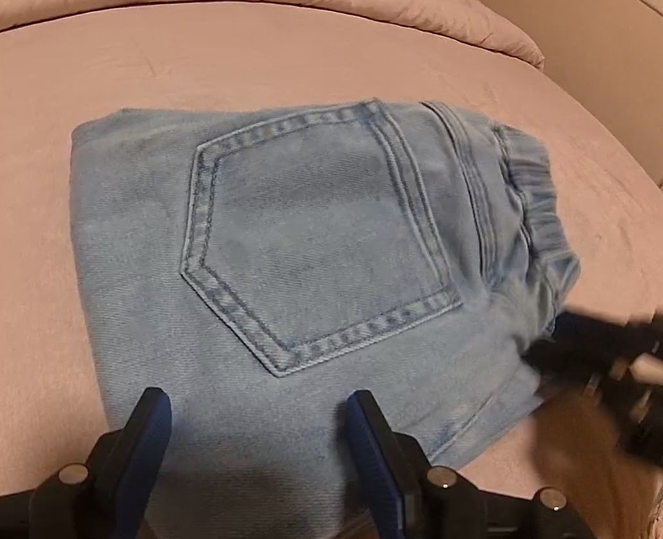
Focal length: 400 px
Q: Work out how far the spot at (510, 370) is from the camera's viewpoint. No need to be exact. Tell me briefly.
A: Maybe 0.14 m.
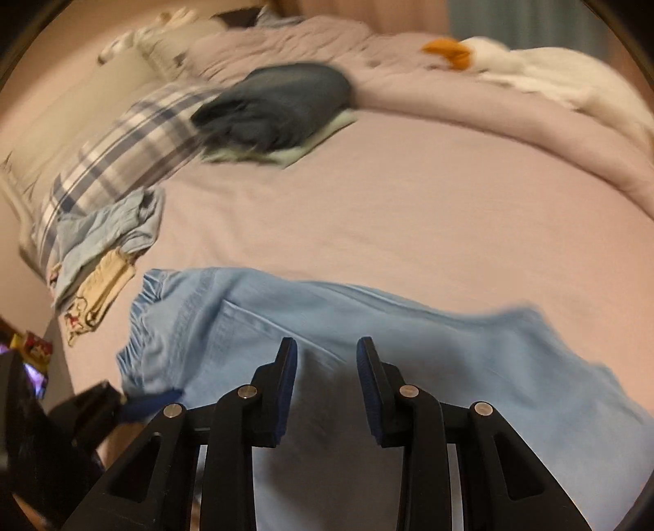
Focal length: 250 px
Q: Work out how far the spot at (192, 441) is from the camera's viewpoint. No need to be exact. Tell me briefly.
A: Maybe 0.06 m.
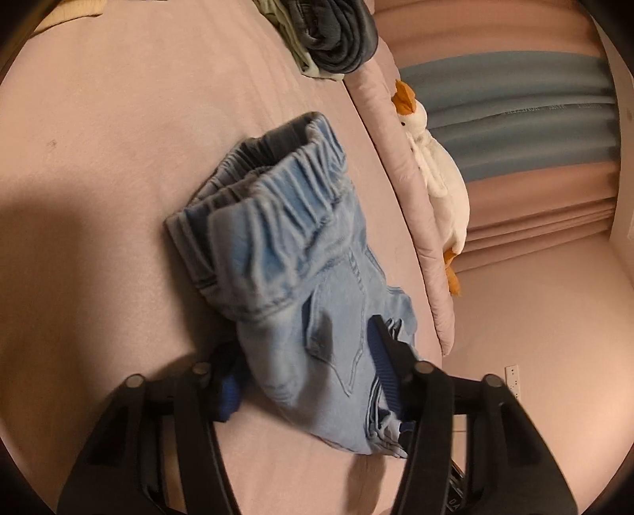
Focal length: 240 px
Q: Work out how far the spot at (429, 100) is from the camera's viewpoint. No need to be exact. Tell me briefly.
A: Maybe 0.95 m.
